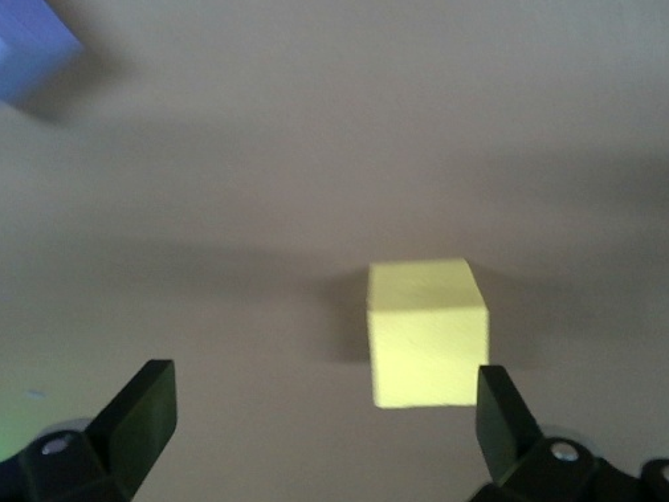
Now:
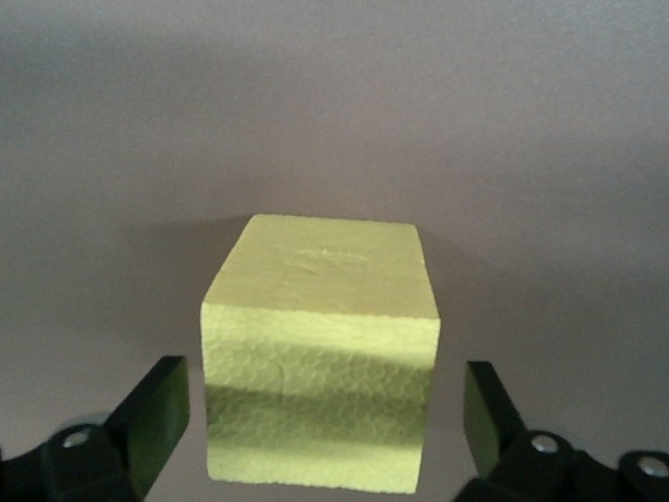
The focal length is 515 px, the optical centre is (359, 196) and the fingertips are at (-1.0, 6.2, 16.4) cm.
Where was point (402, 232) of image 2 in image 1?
[457, 262]
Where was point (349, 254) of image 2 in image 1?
[430, 279]
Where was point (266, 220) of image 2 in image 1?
[377, 265]
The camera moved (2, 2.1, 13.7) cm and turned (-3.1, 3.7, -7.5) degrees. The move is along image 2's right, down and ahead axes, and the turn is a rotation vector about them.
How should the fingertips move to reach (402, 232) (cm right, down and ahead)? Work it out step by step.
In image 1: (457, 262)
Lens distortion: small, but the shift is too small to rely on once the turn is undone
Depth by eye ≈ 17.2 cm
Right of the camera = (x − centre x) × depth ÷ focal length = (402 − 359) × 17.2 ÷ 515 = 1.4 cm
Down from the camera = (y − centre y) × depth ÷ focal length = (232 − 196) × 17.2 ÷ 515 = 1.2 cm
From the fingertips = (right, down, depth) − fingertips = (1.4, 1.2, 17.2) − (-1.0, 6.2, 16.4) = (2.4, -5.0, 0.8) cm
Between the fingers? no
